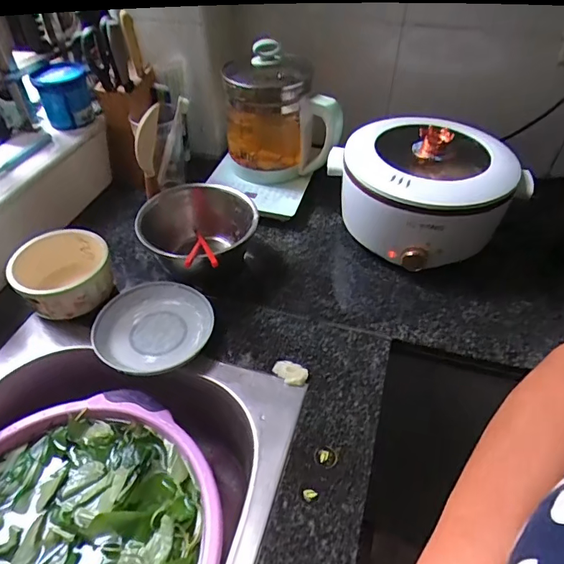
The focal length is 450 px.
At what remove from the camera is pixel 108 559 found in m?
0.473

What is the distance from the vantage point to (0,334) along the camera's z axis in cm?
67.4

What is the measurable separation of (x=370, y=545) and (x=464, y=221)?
38.32 inches

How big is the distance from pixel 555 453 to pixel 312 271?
1.568 feet

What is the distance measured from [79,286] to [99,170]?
0.368 meters

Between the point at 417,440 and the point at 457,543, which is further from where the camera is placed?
the point at 417,440

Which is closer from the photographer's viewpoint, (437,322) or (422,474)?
(437,322)

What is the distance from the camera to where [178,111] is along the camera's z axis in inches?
29.95

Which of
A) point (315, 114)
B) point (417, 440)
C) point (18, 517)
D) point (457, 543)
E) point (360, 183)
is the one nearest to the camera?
point (457, 543)

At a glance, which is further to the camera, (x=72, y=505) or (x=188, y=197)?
(x=188, y=197)

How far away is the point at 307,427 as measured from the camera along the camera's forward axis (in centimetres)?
53.3

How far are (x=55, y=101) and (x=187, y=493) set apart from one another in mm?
670

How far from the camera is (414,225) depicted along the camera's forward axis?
2.055 feet

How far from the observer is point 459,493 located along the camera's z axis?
0.284 meters

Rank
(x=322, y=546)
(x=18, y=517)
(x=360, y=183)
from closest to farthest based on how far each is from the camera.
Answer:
(x=322, y=546), (x=18, y=517), (x=360, y=183)

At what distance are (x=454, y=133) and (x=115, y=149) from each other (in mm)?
611

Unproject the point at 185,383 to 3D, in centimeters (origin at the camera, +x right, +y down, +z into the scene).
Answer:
(-12.9, 13.6, 60.8)

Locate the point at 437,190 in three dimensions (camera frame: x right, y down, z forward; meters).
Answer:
(0.216, -0.127, 0.632)

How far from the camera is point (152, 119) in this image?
0.701 meters

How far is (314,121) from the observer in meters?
0.742

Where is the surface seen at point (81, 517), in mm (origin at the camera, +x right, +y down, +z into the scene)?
(-222, 259, 501)

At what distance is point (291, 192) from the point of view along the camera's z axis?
0.796 meters

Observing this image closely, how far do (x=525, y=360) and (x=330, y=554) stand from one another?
0.355m
